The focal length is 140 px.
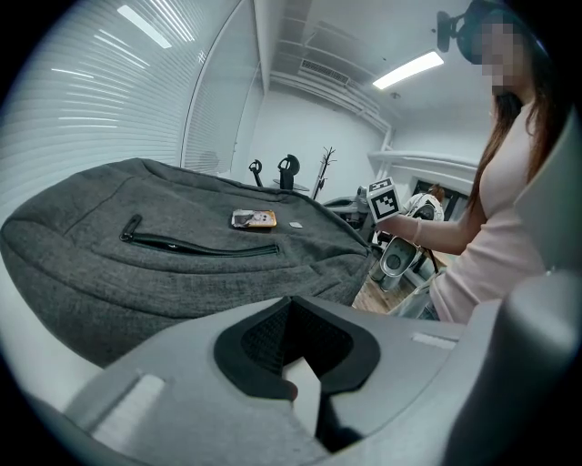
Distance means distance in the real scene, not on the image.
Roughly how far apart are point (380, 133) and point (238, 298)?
430.4 cm

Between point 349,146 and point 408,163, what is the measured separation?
1.37 metres

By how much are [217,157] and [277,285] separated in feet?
4.75

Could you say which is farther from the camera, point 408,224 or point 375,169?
point 375,169

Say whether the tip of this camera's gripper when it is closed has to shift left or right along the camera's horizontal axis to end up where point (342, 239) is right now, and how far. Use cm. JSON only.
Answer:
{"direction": "right", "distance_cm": 7.3}

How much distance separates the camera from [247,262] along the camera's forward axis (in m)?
0.14

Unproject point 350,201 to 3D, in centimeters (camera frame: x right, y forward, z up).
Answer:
(15.1, 32.1, 7.2)

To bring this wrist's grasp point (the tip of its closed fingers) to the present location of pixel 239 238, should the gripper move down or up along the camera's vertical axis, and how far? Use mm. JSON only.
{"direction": "up", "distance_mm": 45}

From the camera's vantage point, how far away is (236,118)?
1272 millimetres

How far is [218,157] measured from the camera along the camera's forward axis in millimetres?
1183

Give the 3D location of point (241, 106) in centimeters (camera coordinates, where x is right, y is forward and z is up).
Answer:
(-56.9, 124.0, 147.5)

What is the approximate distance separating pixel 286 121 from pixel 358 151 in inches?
71.16

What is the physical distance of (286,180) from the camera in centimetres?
109.8

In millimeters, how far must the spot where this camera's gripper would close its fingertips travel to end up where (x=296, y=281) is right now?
27

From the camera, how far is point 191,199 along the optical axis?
20.1cm

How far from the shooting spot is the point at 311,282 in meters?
0.14

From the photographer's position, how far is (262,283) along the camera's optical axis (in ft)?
0.42

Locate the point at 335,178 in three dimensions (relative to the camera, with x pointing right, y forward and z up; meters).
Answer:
(1.078, 3.059, 1.233)

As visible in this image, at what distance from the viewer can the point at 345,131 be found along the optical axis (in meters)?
2.62

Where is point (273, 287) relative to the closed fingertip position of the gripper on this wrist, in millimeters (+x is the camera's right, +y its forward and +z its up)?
(-24, 19, -2)

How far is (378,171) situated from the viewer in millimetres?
3074

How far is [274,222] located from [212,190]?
14.6 centimetres

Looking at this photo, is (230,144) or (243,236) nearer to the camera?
(243,236)

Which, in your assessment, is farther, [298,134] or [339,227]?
[298,134]

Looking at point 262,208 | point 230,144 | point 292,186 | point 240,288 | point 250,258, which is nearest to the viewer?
point 240,288

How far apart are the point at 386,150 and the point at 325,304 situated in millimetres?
3787

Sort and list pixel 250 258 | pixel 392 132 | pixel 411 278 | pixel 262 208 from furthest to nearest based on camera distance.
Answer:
1. pixel 392 132
2. pixel 411 278
3. pixel 262 208
4. pixel 250 258
